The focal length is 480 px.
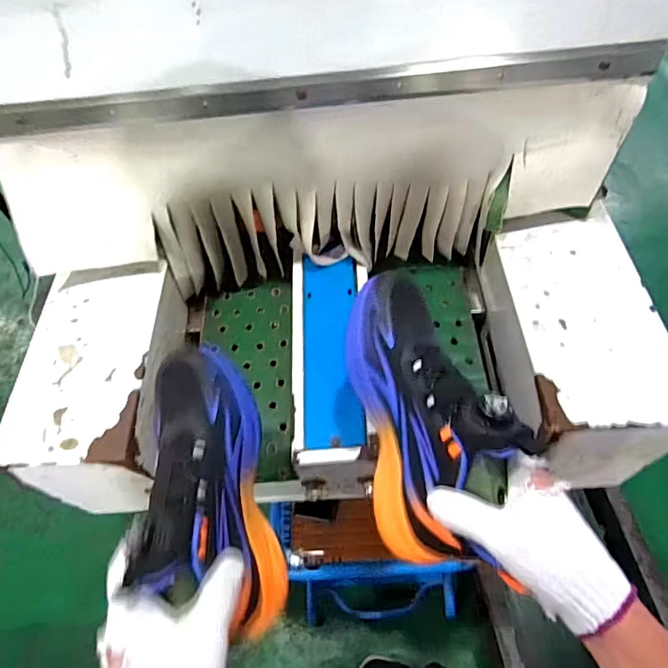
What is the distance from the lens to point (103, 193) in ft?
1.866

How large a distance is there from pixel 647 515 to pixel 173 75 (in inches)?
64.05

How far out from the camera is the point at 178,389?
0.423 metres

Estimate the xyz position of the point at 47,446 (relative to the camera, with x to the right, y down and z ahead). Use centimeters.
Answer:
(-30.1, 11.8, 50.3)

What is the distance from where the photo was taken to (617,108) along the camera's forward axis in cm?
50.1

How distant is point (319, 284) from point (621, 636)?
47.6 centimetres

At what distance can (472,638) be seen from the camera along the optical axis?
1235mm

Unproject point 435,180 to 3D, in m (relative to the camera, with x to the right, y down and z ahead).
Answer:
(0.123, -0.186, 0.579)

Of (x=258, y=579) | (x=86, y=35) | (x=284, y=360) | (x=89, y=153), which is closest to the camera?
(x=258, y=579)

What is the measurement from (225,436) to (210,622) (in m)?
0.137

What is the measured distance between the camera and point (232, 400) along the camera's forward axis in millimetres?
430

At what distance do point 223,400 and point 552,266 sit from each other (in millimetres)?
409

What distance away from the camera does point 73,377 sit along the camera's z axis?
550 mm

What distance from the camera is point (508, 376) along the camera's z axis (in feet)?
1.940

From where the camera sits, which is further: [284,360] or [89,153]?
[284,360]

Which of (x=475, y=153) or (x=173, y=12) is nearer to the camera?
(x=173, y=12)

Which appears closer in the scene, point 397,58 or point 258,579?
point 258,579

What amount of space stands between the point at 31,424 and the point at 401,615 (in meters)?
1.047

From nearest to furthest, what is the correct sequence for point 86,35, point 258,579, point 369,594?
1. point 258,579
2. point 86,35
3. point 369,594

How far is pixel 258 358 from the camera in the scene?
0.644 m

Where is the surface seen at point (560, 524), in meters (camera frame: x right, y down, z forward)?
(0.164, 0.138, 0.347)

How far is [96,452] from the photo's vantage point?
500 mm

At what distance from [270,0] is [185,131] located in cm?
15.6
